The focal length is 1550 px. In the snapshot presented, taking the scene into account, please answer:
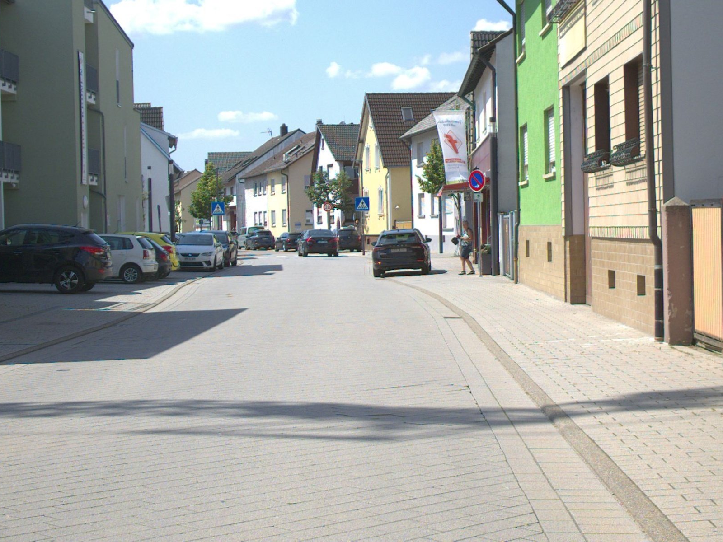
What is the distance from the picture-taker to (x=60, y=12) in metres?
53.7

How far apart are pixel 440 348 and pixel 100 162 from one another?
37.7 m

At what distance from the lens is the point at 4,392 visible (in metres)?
14.7

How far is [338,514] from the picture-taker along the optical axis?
7.99 meters

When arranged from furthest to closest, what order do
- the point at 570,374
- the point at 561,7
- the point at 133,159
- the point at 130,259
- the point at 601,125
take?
the point at 133,159
the point at 130,259
the point at 561,7
the point at 601,125
the point at 570,374

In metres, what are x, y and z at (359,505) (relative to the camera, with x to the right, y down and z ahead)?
(-0.01, 1.24, 8.25)

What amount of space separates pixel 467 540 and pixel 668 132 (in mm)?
12011

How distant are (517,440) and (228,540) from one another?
3.84 metres

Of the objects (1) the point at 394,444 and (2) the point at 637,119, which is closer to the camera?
(1) the point at 394,444

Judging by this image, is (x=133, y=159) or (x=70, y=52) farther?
(x=133, y=159)

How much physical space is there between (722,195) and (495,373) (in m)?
4.11

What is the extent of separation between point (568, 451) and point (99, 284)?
29733 mm

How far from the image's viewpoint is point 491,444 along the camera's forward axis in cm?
1059

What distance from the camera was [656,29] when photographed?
63.7 ft

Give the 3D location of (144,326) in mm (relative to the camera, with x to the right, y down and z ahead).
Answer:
(-3554, 899, 25353)

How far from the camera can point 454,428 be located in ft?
37.9

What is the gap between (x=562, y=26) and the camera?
30.0 meters

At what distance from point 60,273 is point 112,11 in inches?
908

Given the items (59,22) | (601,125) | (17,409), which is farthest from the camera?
(59,22)

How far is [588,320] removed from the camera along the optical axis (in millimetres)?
23047

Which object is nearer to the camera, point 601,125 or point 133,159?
point 601,125

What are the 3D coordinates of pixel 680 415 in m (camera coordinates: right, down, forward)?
(2.40, 1.08, 11.67)

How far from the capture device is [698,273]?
1787cm
